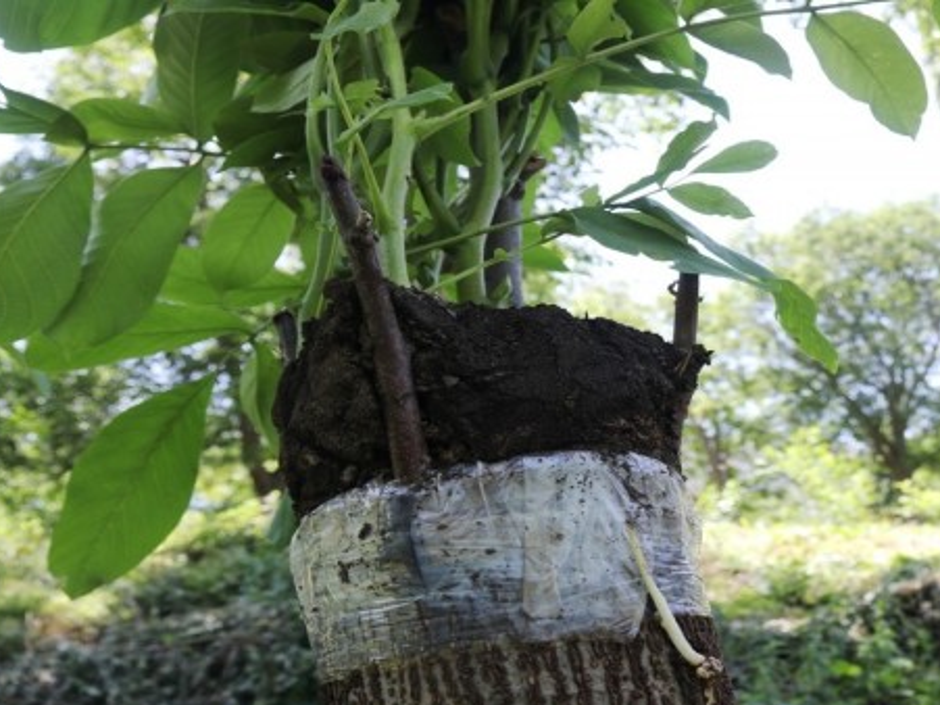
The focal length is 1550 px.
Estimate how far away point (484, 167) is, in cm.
79.9
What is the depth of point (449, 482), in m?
0.648
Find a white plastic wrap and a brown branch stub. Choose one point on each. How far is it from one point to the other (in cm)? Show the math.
White plastic wrap: at (492, 555), depth: about 63.5 cm
Brown branch stub: at (380, 328), depth: about 65.0 cm
Difference in the image plane: about 10.5 cm
Depth difference = 65.0 - 63.5 = 1.5 cm
Distance = sqrt(difference in the image plane^2 + depth difference^2) = sqrt(10.5^2 + 1.5^2) = 10.6 cm
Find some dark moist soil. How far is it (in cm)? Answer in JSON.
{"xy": [478, 389], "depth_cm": 66.9}
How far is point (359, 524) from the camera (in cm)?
65.3
